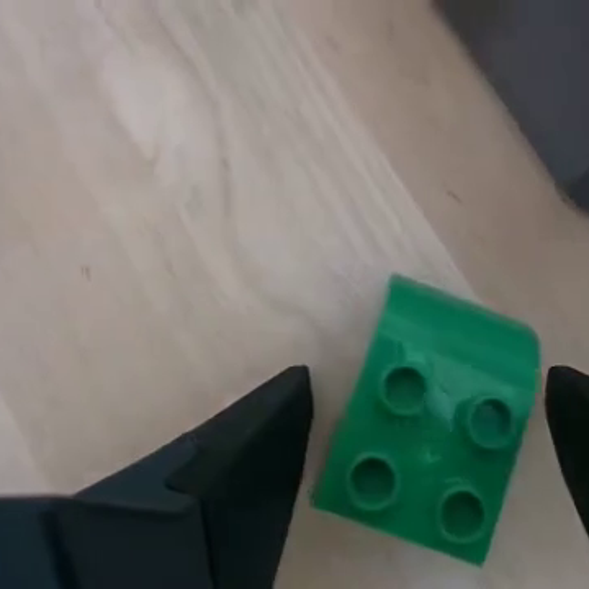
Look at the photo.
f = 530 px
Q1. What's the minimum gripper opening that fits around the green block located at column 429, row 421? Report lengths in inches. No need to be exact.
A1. 1 in.

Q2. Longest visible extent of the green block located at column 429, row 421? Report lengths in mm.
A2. 40 mm.

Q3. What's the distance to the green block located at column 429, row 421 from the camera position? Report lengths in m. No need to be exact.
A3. 0.09 m.

